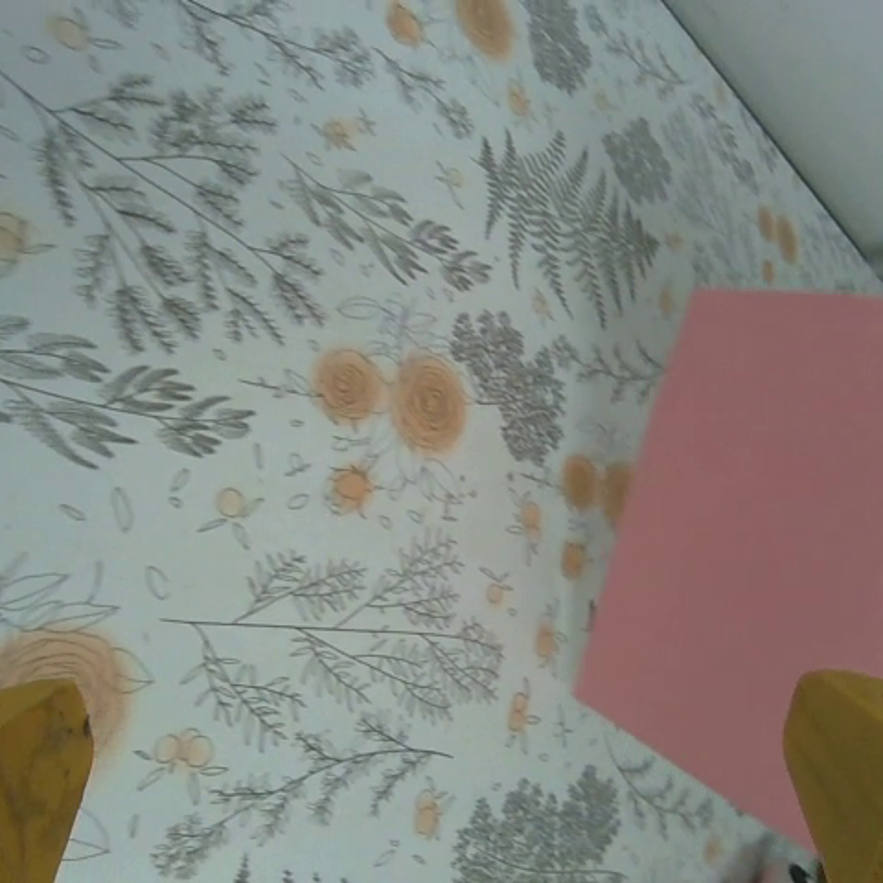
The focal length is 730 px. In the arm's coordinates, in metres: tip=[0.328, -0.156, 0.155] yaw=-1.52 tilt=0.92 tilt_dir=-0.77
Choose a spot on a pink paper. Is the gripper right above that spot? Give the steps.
Pink paper: at (819, 519)
Where the gripper would land: (73, 623)
Gap right in the image ≈ 0.226 m
Gap up in the image ≈ 0.026 m
Image right, in the arm's axes = (cos(yaw), sin(yaw)) = (cos(-1.52), sin(-1.52)) = (0.051, -0.999)
Image up, in the arm's axes = (-sin(yaw), cos(yaw)) = (0.999, 0.051)
Move = gap right · image right + gap up · image up = 0.226 · (0.051, -0.999) + 0.026 · (0.999, 0.051) = (0.037, -0.224) m
New position = tip + move = (0.328, -0.156) + (0.037, -0.224) = (0.365, -0.380) m
Length of the move = √(0.037² + (-0.224)²) = 0.227 m
Lined up (within 0.02 m)? 0.227 ≥ 0.02, so no
